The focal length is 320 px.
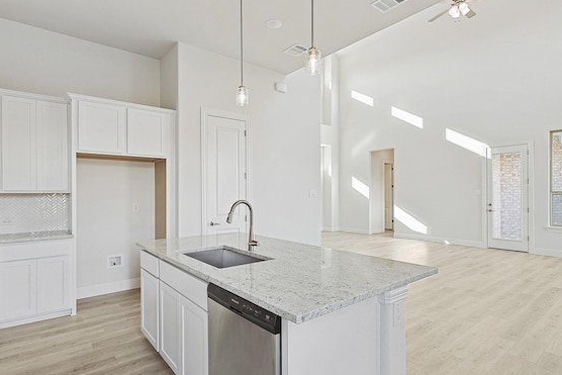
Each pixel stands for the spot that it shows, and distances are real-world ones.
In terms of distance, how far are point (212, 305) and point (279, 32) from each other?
11.2ft

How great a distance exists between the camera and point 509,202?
6.66 metres

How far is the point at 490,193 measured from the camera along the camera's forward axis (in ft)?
22.5

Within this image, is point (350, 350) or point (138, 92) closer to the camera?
point (350, 350)

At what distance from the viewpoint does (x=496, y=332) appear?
2.86 m

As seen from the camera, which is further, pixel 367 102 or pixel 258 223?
pixel 367 102

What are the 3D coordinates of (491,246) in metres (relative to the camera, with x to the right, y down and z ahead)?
(4.59, 1.28, 6.84)

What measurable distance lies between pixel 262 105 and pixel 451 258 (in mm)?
4484

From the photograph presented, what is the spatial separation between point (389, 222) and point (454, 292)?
22.3ft

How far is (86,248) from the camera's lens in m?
3.99

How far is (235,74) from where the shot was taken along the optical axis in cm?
470

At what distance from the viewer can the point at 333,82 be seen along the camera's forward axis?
10.2 meters

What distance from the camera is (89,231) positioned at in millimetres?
4017

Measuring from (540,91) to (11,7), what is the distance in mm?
8340

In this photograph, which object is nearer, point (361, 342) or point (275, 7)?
point (361, 342)

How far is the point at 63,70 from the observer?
3.96 meters

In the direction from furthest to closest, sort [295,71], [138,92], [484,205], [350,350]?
[484,205]
[295,71]
[138,92]
[350,350]

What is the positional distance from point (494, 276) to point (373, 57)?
688cm

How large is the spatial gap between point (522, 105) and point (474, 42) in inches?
71.2

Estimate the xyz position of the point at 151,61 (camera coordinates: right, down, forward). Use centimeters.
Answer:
(-185, -180, 463)

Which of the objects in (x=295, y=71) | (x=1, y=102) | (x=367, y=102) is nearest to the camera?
(x=1, y=102)

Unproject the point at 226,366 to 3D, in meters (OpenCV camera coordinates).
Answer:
(-0.26, 0.87, 1.53)

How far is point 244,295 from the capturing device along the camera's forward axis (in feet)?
4.49
